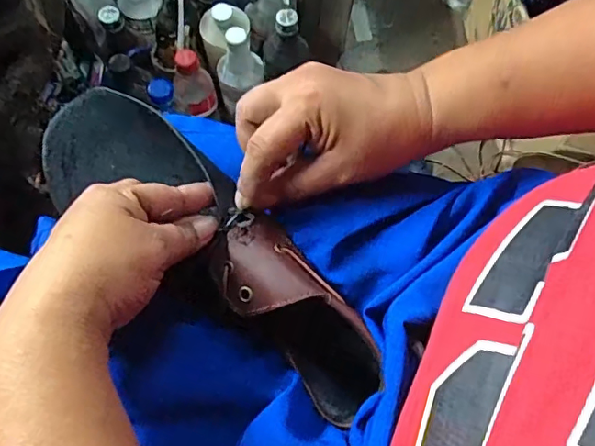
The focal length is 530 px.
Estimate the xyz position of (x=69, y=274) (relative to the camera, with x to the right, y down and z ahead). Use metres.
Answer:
(-0.099, 0.022, 0.228)

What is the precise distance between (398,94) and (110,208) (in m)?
0.170

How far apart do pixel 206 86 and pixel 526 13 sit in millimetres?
448

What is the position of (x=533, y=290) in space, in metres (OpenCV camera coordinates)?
(0.095, 0.027, 0.214)

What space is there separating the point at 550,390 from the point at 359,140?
17.6 centimetres

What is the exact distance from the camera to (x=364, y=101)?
0.970 feet

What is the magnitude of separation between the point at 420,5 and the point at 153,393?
0.885 m

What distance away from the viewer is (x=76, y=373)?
0.684 ft

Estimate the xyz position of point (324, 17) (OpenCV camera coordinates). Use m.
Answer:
(0.050, -0.379, 0.975)

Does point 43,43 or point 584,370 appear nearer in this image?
point 584,370

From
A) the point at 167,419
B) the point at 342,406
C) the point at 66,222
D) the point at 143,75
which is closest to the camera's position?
the point at 66,222

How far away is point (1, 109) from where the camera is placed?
54.3 cm

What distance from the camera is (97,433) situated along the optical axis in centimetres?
19.8

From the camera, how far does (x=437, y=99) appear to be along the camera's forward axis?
0.981ft

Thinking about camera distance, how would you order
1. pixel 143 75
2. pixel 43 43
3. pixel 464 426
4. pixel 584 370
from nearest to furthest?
pixel 584 370 < pixel 464 426 < pixel 43 43 < pixel 143 75

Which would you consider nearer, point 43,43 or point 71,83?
point 43,43

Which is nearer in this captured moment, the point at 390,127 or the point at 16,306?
the point at 16,306

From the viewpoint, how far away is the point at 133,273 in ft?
0.823

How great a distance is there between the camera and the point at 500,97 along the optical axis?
0.963 feet

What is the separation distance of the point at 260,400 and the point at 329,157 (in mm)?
142

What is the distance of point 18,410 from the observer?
0.628ft

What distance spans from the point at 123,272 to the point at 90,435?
0.076 m

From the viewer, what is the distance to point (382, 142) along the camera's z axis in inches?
11.84
